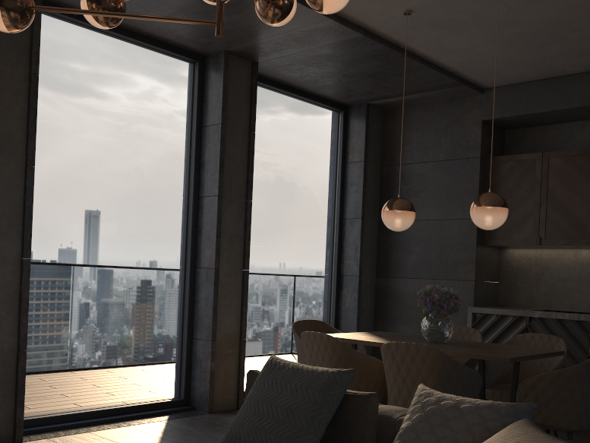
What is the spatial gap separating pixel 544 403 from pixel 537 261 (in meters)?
3.14

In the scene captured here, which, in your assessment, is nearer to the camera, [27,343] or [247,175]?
[27,343]

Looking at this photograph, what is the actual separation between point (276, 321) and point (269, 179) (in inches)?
53.8

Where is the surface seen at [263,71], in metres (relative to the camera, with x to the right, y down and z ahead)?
(-0.28, -1.35, 6.25)

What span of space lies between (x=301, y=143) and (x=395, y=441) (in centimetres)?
459

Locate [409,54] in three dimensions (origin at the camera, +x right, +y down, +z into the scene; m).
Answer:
(0.95, -1.37, 5.62)

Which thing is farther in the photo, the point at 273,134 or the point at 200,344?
the point at 273,134

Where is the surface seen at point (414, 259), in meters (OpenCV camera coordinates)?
(1.23, 0.39, 6.87)

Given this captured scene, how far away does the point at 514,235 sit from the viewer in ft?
20.6

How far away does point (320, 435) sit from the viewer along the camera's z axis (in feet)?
8.81

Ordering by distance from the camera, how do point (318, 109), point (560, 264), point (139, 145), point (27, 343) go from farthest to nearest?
point (318, 109) → point (560, 264) → point (139, 145) → point (27, 343)

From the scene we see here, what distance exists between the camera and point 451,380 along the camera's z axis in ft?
11.4

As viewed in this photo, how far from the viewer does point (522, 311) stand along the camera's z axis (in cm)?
587

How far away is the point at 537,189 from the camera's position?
617cm

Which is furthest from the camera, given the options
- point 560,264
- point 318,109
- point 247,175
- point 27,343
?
point 318,109

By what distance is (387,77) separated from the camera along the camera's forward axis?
617 centimetres

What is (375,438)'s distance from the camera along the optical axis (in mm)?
2735

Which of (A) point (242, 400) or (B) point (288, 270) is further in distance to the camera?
(B) point (288, 270)

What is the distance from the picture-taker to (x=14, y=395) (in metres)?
4.39

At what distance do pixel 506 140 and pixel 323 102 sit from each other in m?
1.90

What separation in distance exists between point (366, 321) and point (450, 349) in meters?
3.18

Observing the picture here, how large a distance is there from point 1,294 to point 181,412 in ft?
6.07

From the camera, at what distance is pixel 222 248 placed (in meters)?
5.67
